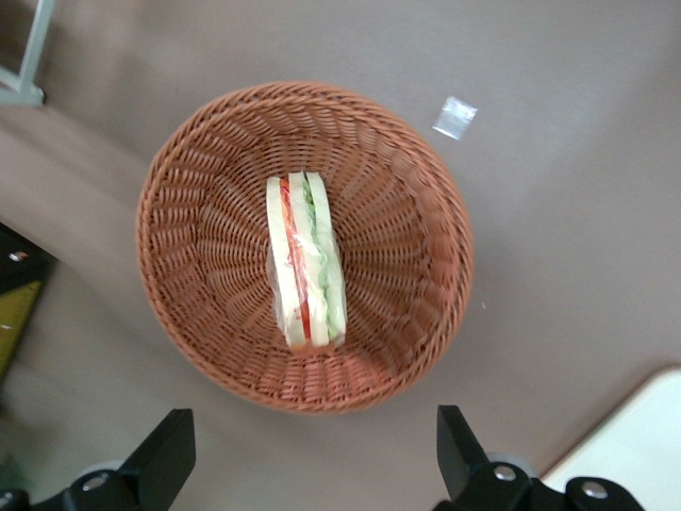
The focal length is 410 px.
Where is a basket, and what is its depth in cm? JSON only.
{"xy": [427, 212], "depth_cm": 36.0}
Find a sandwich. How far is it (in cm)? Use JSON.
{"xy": [306, 261], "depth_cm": 31.6}
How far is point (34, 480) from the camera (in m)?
0.55
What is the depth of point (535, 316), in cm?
39.8
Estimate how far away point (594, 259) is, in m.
0.38
